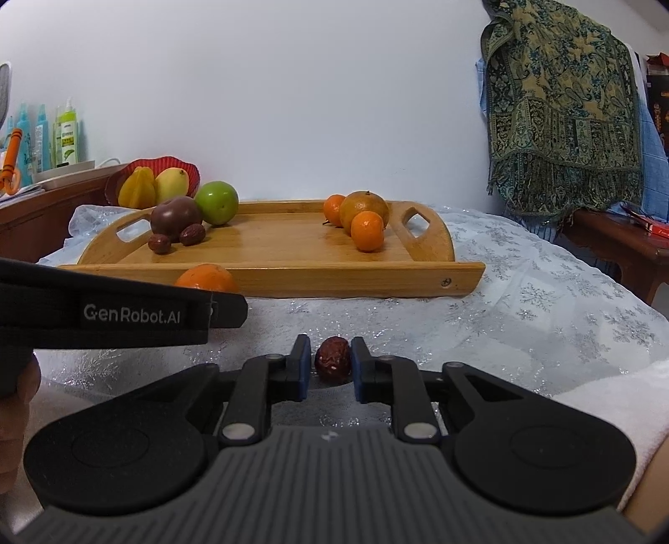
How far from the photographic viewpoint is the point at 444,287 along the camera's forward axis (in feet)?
0.72

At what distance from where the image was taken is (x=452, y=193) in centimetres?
74.0

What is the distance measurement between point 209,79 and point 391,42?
456 mm

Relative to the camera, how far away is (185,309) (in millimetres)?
94

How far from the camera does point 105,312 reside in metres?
0.06

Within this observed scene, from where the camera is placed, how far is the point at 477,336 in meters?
0.18

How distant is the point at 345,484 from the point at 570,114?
89.3 cm

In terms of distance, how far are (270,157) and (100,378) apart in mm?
657

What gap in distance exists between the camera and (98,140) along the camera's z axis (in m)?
0.66

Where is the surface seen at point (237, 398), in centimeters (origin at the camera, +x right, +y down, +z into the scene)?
(-2.3, 3.2, 6.9)

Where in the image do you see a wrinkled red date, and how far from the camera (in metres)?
(333, 363), 0.128 metres

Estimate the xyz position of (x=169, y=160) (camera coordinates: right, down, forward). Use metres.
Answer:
(-0.395, -0.260, 0.653)

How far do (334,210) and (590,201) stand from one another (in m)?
0.69

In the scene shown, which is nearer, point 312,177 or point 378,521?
point 378,521

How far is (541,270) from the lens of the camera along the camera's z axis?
11.08 inches

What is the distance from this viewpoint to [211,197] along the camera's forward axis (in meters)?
0.36

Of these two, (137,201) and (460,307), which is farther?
(137,201)

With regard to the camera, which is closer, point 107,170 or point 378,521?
point 378,521
